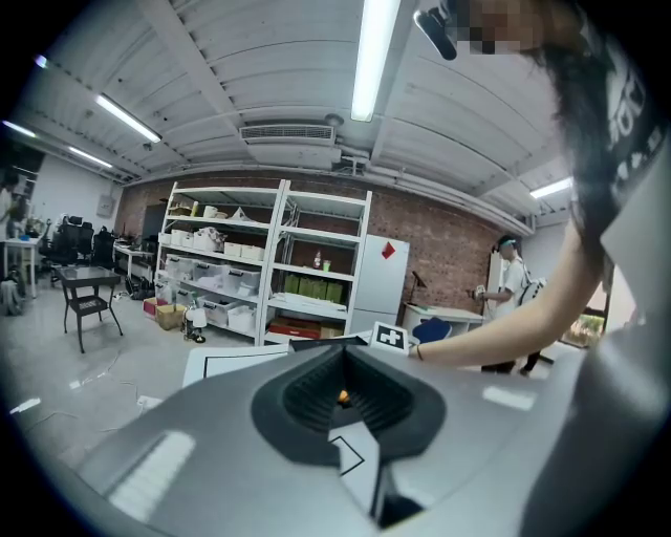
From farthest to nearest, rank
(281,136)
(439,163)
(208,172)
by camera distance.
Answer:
(208,172), (439,163), (281,136)

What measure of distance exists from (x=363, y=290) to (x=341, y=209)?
1.093 metres

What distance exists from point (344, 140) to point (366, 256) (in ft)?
5.788

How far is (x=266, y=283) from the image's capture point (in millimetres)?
1699

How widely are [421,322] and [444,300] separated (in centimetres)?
93.1

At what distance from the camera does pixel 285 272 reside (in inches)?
89.55

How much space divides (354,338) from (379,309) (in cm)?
130.9

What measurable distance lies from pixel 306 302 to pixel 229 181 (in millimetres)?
2667

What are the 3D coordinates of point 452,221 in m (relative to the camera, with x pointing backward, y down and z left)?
(-2.429, -0.827, -2.041)

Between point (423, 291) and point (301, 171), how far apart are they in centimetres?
279.8

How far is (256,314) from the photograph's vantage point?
1836mm

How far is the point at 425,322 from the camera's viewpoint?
1.349 m

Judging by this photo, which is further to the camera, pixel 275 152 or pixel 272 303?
pixel 275 152

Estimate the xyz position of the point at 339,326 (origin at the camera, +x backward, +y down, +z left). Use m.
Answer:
(-1.953, 0.755, -0.008)

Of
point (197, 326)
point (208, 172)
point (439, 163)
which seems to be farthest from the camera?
point (208, 172)

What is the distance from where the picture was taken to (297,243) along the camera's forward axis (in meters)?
2.325

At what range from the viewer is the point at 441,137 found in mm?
1429

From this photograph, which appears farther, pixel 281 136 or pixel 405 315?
pixel 405 315

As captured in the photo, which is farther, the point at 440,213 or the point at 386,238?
the point at 440,213

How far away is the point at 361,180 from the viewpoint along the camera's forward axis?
7.824 feet

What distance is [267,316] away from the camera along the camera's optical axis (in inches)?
81.12

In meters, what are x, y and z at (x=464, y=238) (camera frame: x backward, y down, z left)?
(-2.434, -0.538, -2.319)

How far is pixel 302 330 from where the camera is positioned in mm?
1855
